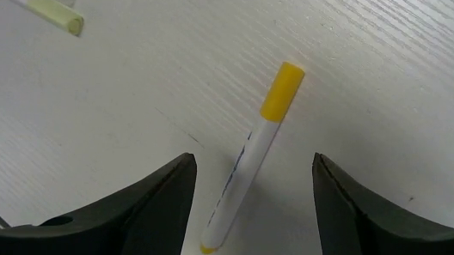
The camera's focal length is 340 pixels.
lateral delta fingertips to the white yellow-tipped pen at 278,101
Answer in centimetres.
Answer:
Right: 1.1 cm
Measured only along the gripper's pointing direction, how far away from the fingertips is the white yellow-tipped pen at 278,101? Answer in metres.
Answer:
0.039 m
